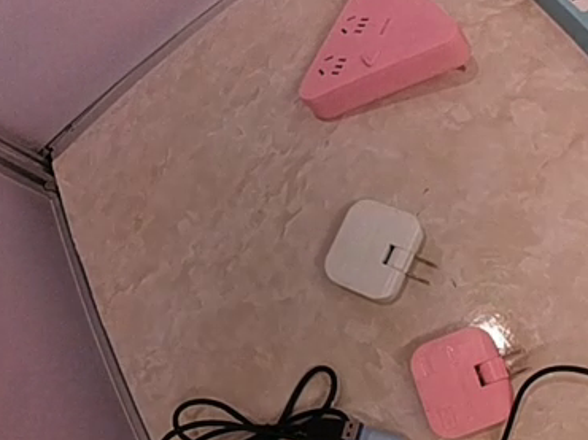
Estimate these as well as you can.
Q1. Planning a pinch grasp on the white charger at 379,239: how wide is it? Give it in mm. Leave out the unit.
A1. 58

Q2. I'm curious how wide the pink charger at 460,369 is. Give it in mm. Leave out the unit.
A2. 58

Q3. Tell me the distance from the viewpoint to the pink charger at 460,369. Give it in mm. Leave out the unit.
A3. 351

